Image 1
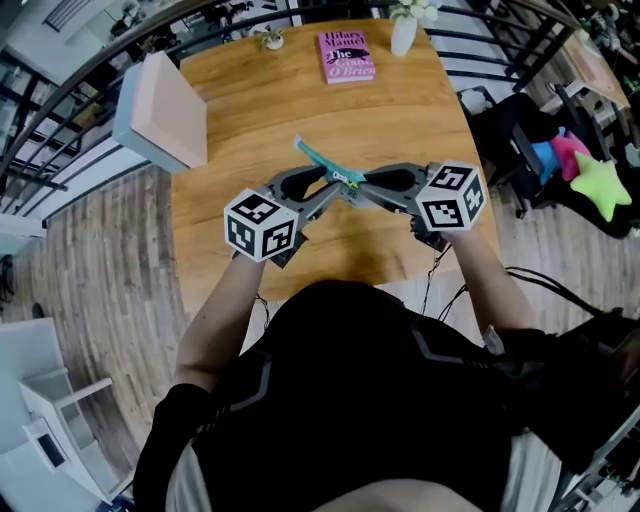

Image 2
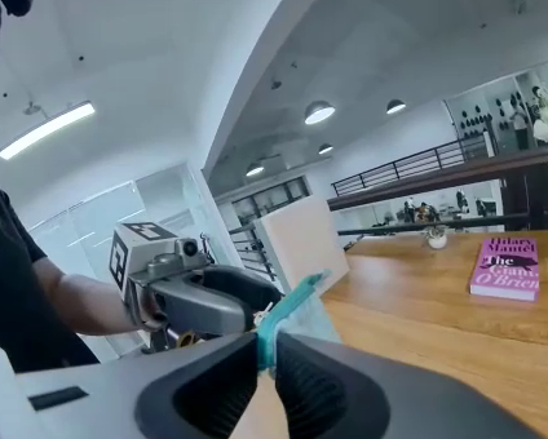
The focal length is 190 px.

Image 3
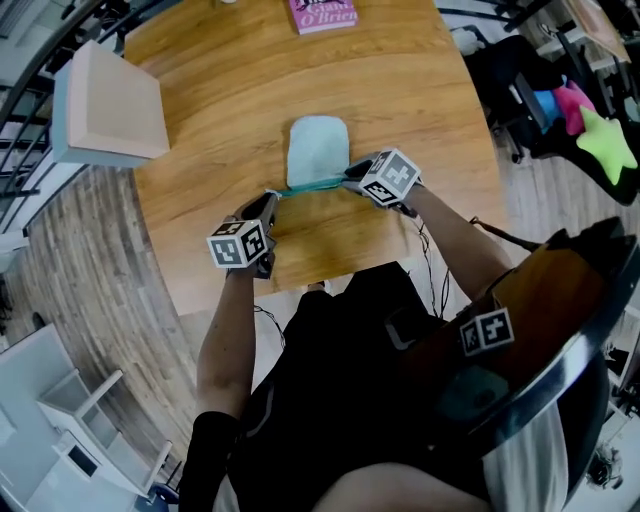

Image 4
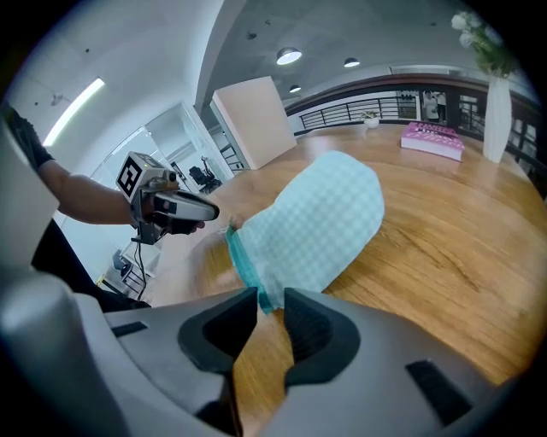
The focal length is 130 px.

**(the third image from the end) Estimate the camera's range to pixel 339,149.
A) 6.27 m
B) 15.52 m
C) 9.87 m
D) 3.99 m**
A

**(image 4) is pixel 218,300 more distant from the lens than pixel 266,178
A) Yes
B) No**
B

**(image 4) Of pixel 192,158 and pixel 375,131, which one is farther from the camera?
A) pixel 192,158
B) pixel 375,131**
A

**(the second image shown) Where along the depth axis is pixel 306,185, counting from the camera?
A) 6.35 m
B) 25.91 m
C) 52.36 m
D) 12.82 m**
A

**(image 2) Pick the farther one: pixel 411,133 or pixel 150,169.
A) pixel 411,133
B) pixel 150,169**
A

